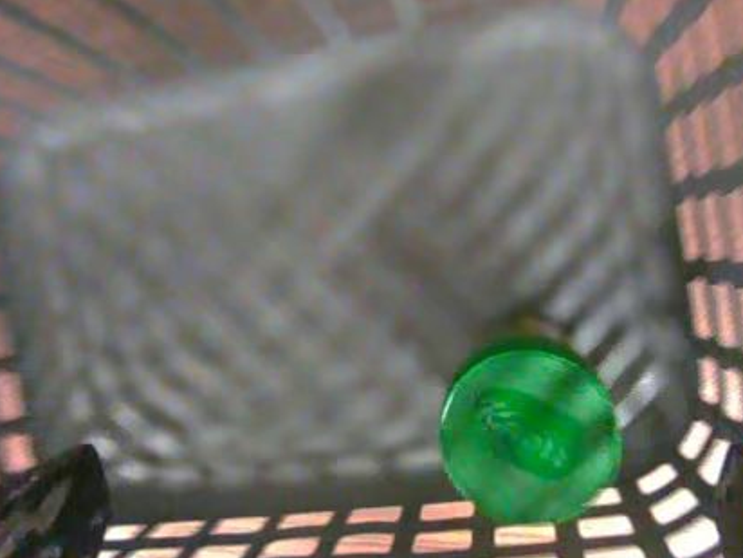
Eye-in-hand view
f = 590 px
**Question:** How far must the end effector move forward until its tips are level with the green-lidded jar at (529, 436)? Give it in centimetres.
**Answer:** 9.4 cm

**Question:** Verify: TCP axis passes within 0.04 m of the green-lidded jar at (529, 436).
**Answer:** no

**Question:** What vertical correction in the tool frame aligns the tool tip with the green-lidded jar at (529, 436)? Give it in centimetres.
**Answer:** 7.3 cm down

